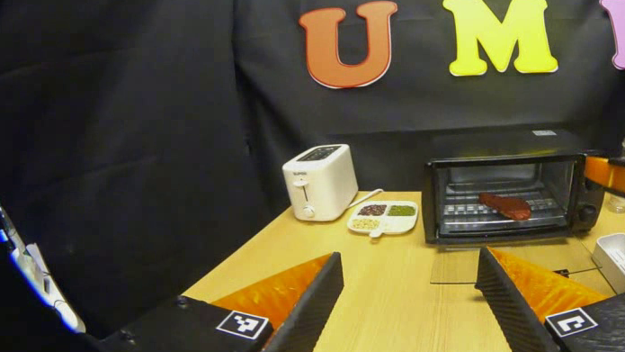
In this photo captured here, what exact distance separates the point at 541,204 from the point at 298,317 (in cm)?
54.4

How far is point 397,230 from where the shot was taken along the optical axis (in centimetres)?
55.4

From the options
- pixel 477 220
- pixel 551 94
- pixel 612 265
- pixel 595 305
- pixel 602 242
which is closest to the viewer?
pixel 595 305

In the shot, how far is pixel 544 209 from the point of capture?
402mm

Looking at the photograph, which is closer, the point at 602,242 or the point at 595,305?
the point at 595,305

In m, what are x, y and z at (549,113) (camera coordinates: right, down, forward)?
(0.638, -0.178, 0.568)

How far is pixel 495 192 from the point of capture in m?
0.533

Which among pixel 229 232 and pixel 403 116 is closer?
pixel 403 116

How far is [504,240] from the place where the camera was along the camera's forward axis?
0.422 meters

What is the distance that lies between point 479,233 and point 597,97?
0.609 meters

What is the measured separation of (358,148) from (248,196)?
40.3 cm

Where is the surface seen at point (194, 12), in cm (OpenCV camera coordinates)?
(-38.8, -48.2, 65.4)

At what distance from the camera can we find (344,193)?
705 millimetres

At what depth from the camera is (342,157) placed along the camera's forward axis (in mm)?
710

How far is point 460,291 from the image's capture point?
36.4cm

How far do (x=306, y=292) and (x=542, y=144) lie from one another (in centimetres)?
50.4

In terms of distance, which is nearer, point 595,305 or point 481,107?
point 595,305

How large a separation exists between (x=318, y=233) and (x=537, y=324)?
57.8 centimetres

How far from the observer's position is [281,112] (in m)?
0.885

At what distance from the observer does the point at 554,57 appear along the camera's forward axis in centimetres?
51.9

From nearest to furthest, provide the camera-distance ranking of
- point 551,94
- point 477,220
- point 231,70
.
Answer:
point 477,220 → point 551,94 → point 231,70

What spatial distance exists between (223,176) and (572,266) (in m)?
0.887

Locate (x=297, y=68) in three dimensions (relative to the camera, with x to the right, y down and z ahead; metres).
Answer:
(-0.063, -0.361, 0.826)
